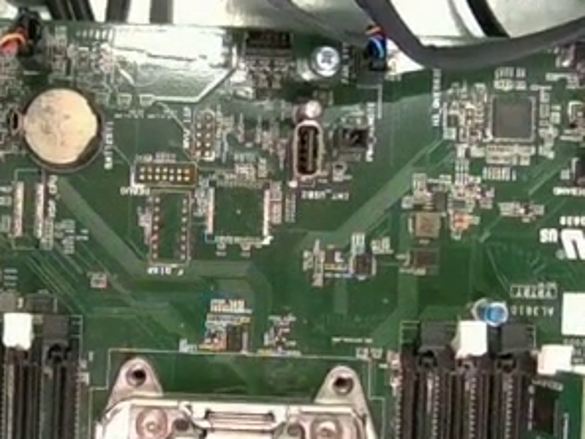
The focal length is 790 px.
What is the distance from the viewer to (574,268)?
8.83 inches

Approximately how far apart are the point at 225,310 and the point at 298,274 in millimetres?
22

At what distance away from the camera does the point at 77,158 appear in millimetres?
204

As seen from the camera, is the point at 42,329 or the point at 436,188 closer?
the point at 42,329

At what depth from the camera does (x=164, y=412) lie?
20.0cm

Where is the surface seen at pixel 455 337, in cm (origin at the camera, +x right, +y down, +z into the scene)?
(4.1, 3.0, 20.4)

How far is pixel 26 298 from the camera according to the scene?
0.204 m

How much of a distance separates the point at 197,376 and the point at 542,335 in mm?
95

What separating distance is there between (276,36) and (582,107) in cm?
8.6

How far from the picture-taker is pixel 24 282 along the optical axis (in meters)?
0.205

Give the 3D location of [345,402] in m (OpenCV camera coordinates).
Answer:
(0.014, 0.050, 0.211)

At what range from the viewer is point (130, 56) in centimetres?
21.5

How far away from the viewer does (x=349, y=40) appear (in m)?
0.195

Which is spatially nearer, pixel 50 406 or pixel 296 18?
pixel 50 406

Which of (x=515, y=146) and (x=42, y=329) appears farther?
(x=515, y=146)

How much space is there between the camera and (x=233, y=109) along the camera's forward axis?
21.7 cm

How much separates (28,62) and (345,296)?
107 mm

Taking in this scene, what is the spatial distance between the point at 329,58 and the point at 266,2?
2.9 centimetres

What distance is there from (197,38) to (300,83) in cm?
3.1

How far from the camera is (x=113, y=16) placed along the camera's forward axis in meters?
0.227

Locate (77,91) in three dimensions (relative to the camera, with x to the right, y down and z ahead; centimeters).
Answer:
(-5.7, -3.4, 20.6)
